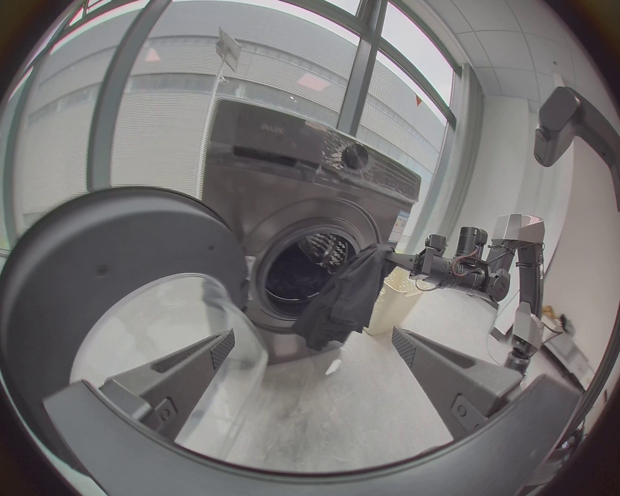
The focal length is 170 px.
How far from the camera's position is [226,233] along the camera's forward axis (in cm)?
21.8

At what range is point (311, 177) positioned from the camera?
324 mm

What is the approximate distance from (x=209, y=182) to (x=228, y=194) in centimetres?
4.0

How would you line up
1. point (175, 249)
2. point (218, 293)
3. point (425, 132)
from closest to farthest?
point (175, 249) → point (218, 293) → point (425, 132)

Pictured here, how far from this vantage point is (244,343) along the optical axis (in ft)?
0.793

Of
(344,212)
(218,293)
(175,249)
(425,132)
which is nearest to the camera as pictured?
(175,249)

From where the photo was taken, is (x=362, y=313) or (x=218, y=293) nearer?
(x=218, y=293)

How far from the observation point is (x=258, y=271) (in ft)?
1.268

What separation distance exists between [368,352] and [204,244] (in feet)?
3.034

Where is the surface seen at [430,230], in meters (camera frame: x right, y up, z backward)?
(1.442, 0.207, -1.731)

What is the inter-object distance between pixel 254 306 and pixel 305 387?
1.444 ft

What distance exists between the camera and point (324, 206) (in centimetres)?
37.8

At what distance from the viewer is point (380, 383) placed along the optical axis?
1.989 feet

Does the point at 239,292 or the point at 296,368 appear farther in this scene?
the point at 296,368

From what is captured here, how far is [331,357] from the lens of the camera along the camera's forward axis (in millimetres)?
707

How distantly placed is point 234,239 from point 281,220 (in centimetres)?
13.2

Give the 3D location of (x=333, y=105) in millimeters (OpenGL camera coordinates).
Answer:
(161, 991, -942)

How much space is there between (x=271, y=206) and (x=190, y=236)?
193 millimetres

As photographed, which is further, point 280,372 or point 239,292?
point 280,372

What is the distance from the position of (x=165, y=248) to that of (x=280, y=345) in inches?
21.94

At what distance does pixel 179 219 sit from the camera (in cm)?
13.1

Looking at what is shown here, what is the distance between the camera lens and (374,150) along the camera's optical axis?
357 millimetres

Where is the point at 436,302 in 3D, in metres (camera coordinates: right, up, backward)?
(1.263, -0.554, -1.389)
